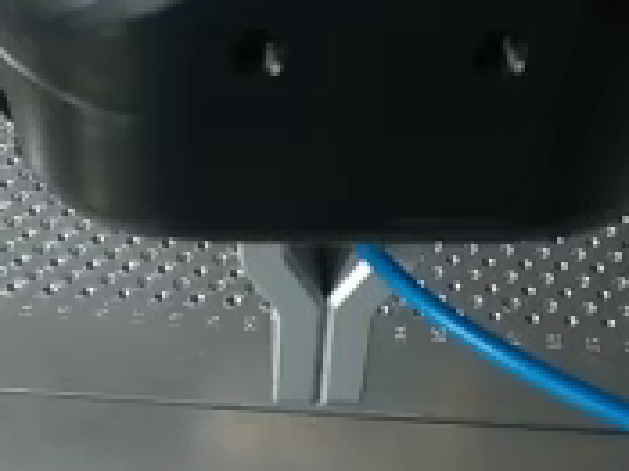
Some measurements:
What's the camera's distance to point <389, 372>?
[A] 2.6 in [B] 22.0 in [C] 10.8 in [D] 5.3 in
B
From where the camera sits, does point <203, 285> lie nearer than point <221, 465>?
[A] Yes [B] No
B
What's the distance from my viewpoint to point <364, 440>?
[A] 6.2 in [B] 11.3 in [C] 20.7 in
C
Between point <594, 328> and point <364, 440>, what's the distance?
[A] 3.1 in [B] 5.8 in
B
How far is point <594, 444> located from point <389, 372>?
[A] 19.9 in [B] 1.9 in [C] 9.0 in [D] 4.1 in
D
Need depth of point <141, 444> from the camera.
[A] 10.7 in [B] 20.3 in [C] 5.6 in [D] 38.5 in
B
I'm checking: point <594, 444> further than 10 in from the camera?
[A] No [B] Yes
B
